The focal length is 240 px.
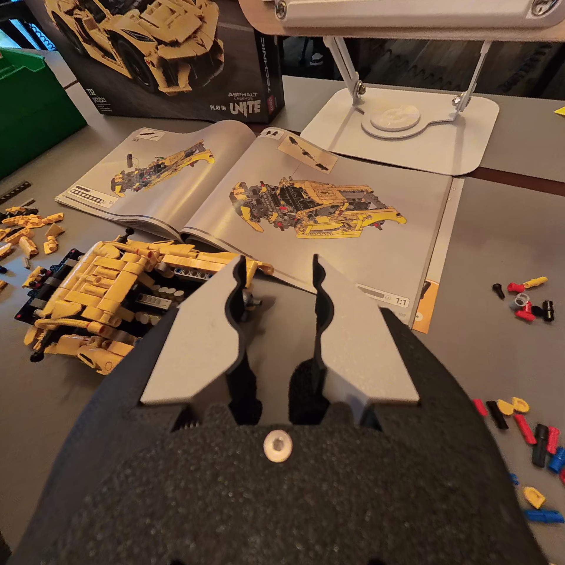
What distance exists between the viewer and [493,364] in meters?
0.172

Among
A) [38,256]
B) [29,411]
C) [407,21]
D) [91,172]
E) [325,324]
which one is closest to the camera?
[325,324]

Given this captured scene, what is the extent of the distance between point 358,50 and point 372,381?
209.9 cm

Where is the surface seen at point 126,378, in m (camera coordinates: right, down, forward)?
(-0.044, 0.027, 0.067)

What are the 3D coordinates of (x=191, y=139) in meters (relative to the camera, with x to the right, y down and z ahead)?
(-0.141, -0.223, 0.369)

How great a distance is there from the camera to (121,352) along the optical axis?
0.171 meters

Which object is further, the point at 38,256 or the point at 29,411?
the point at 38,256

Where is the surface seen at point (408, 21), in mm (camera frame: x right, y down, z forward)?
(94, -195, 177)

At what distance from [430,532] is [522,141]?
1.322 ft

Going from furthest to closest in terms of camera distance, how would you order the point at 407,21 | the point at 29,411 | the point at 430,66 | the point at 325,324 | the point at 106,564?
the point at 430,66 → the point at 29,411 → the point at 407,21 → the point at 325,324 → the point at 106,564

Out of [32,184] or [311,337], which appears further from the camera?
[32,184]

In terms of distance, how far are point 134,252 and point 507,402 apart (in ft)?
0.963

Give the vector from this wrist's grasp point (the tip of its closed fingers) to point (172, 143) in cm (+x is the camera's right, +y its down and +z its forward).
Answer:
(-18.0, -21.2, 23.6)

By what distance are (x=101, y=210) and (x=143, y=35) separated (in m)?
0.256

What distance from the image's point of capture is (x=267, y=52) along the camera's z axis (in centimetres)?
31.9

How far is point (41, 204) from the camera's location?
36.6 cm

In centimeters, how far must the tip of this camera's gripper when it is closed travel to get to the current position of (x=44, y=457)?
24.5

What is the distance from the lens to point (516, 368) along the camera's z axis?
0.169 m

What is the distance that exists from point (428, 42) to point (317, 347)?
9.352ft

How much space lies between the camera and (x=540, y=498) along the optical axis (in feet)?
0.439

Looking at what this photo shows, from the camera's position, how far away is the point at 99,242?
0.661 ft

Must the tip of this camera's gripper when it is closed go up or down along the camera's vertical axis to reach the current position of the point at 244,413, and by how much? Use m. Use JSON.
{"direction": "down", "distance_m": 0.115}

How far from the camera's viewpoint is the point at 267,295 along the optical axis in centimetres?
22.9

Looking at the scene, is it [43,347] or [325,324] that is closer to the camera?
[325,324]

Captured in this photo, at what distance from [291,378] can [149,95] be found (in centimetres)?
51.4

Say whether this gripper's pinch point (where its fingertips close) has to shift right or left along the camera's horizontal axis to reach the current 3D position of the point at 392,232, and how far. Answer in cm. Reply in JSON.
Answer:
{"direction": "right", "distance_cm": 11.3}

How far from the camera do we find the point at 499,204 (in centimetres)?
23.9
